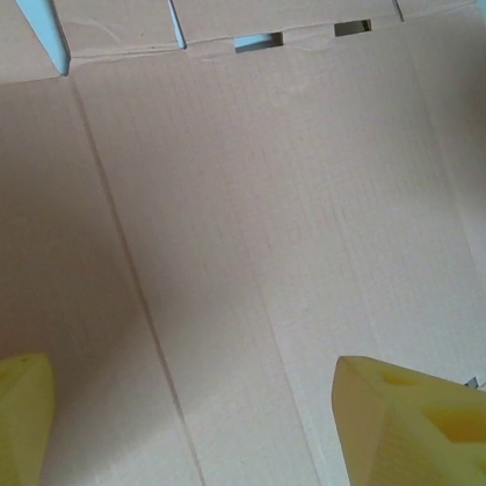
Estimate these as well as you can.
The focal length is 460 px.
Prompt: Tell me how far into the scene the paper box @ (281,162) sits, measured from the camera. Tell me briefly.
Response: The paper box @ (281,162) sits about 15.0 centimeters away.

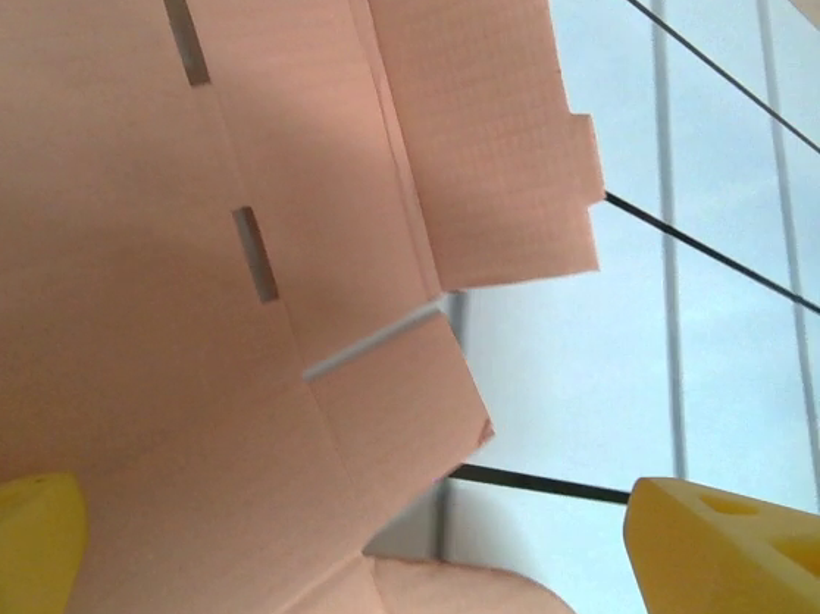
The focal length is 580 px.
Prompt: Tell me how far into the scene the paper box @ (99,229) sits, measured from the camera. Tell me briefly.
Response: The paper box @ (99,229) sits about 10.3 centimeters away.

